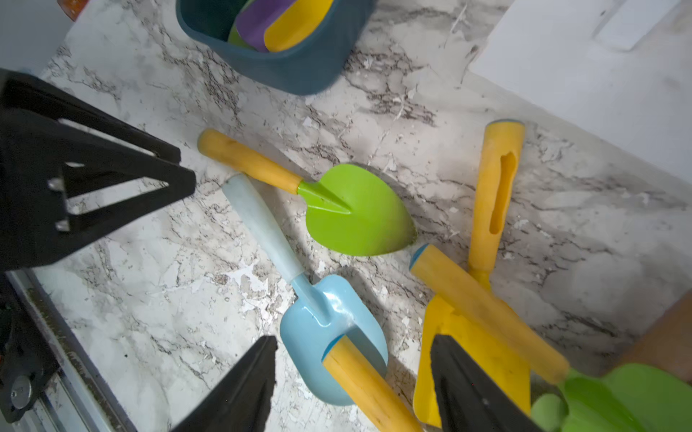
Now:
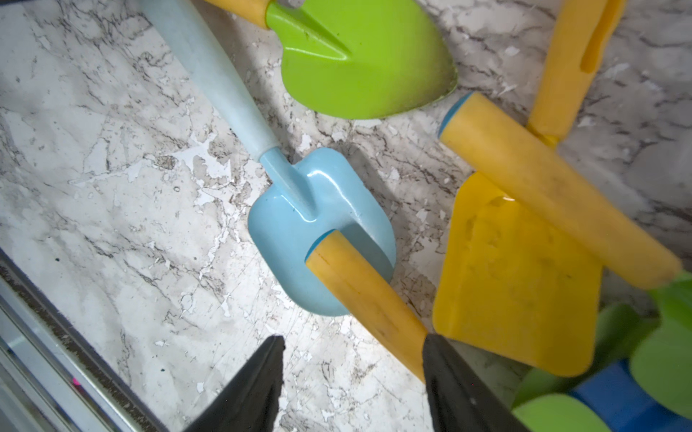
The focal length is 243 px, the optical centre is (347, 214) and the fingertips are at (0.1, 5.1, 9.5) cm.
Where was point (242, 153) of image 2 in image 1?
[276, 274]
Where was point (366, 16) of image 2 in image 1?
[360, 189]
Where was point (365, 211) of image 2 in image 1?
[364, 319]
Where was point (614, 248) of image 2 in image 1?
[526, 354]
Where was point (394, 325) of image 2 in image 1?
[386, 415]
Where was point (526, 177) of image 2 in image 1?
[464, 303]
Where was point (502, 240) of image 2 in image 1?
[463, 341]
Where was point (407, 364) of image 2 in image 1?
out of view
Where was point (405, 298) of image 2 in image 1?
[398, 390]
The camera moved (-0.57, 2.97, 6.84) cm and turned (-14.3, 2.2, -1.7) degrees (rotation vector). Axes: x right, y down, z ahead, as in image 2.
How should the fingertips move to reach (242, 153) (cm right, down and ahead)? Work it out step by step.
Same point in image 1: (276, 274)
Lens distortion: small, but non-square pixels can throw off triangulation
Estimated depth ≈ 15.9 cm
Right of the camera ≈ -6.9 cm
Down from the camera ≈ -3.7 cm
From the fingertips = (right, down, depth) - fingertips = (-6.9, -3.7, 15.9) - (0.1, 5.1, 9.5) = (-7.0, -8.8, 6.4) cm
Is that point where the fingertips would close? no
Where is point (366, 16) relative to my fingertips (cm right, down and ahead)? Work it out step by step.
Same point in image 1: (360, 189)
Lens distortion: small, but non-square pixels can throw off triangulation
Estimated depth ≈ 13.3 cm
Right of the camera ≈ 1.1 cm
Down from the camera ≈ -10.2 cm
From the fingertips = (right, down, depth) - fingertips = (1.1, -10.2, 13.3) - (0.1, 5.1, 9.5) = (1.0, -15.3, 3.8) cm
Is that point where the fingertips would close? no
